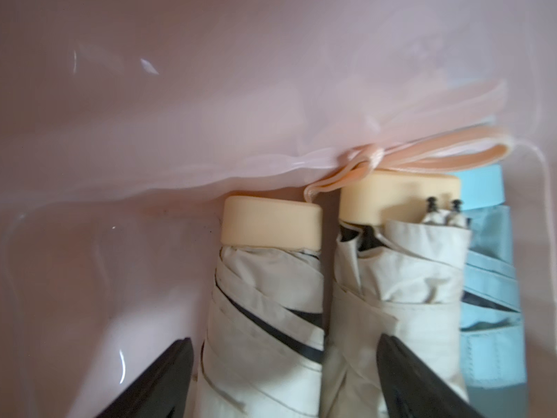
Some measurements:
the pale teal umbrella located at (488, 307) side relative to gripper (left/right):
Right.
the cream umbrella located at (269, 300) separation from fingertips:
1.9 centimetres.
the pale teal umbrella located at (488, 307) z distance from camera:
13.0 centimetres.
